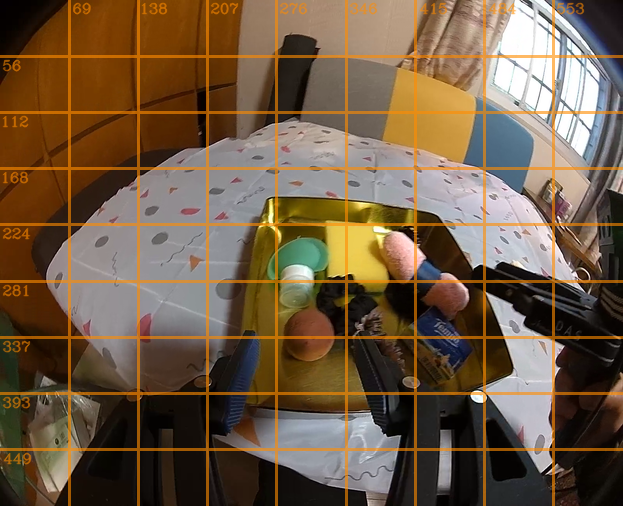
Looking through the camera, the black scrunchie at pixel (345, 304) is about 23.5 centimeters away.
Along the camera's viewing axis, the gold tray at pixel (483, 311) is 23.2 centimeters out.
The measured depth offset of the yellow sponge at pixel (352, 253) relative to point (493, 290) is 14.1 centimeters.
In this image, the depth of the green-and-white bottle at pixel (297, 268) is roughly 25.5 centimeters.
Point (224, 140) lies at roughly 63.4 centimeters from the camera.
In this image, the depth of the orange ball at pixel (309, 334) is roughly 18.8 centimeters.
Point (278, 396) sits 19.6 centimeters from the camera.
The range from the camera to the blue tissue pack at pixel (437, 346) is 20.7 centimeters.
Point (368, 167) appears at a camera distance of 55.6 centimeters.
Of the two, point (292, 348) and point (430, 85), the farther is point (430, 85).
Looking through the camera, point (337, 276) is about 24.1 centimeters away.
